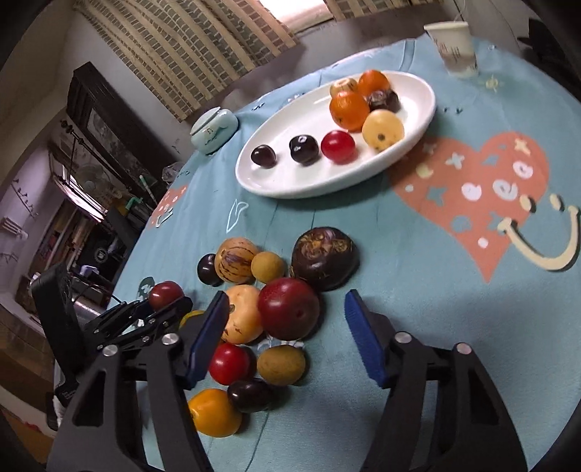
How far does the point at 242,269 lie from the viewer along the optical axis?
0.18m

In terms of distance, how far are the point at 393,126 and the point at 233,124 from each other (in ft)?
1.53

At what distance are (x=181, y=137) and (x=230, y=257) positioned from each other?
155.7 cm

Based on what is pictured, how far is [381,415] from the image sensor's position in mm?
82

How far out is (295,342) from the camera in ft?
0.45

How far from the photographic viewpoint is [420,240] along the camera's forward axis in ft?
0.42

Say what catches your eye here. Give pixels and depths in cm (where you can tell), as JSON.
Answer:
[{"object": "red plum", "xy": [289, 309], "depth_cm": 12.1}, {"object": "white oval plate", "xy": [291, 182]}, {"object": "pale green lidded jar", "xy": [214, 129], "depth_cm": 48.4}, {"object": "paper cup", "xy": [453, 47]}]

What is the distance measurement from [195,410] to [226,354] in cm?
4.7

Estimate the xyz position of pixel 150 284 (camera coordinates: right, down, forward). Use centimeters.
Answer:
(-22.3, 7.6, 30.9)

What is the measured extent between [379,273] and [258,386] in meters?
0.10

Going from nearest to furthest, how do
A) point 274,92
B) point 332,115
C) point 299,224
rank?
point 299,224
point 332,115
point 274,92

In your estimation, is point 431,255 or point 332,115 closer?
point 431,255

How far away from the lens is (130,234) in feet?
5.85

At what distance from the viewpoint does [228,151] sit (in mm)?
448

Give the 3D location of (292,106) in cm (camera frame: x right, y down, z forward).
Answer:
(0.8, -21.0, 31.8)

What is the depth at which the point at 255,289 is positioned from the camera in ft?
0.52

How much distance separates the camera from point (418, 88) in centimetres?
17.7

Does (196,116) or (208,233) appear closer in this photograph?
(208,233)
